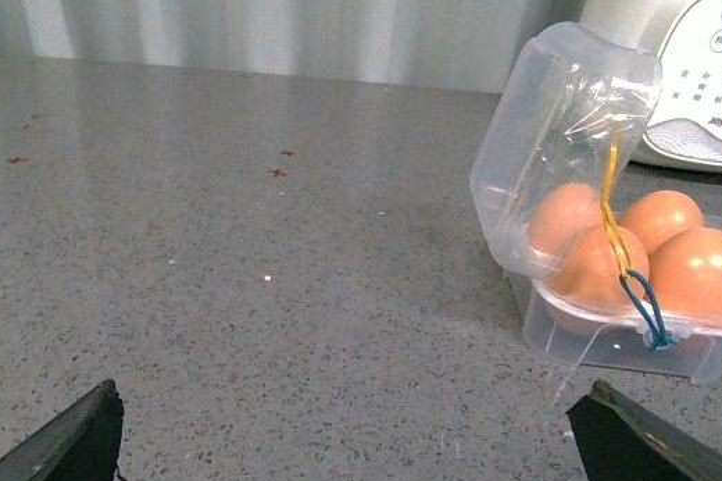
Right now, the egg near x=697, y=263 is 224 mm from the gripper tips.
